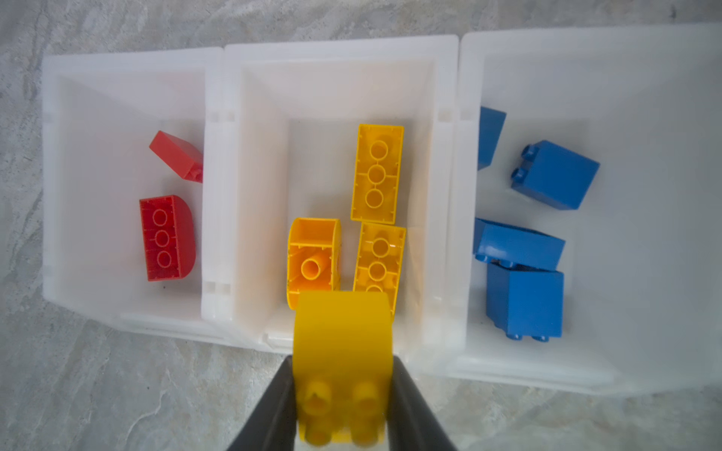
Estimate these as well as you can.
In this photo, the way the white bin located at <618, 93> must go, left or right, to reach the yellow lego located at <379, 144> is left.
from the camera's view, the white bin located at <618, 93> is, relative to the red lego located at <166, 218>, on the right.
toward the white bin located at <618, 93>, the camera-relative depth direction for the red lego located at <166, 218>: closer
